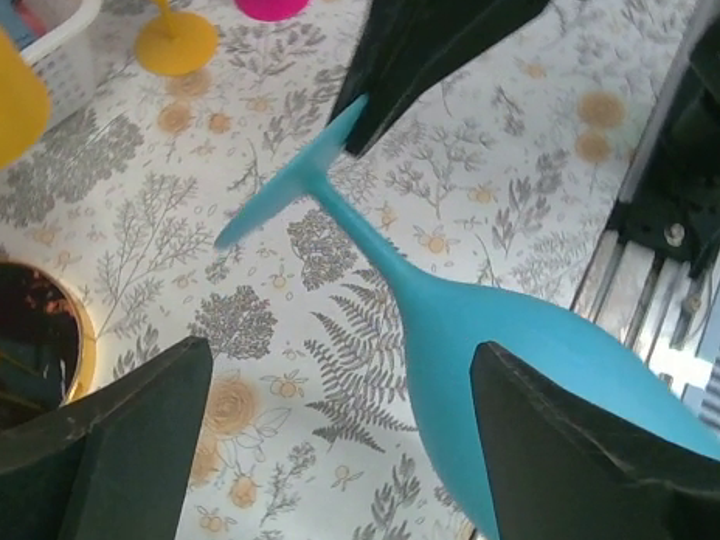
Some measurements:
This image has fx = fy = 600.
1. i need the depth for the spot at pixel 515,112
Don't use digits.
Fifty-one centimetres.
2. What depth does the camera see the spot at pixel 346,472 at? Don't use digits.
Forty centimetres.
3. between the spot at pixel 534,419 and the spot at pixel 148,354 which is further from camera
The spot at pixel 148,354.
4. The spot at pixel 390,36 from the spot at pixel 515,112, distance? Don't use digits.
Thirty-nine centimetres.
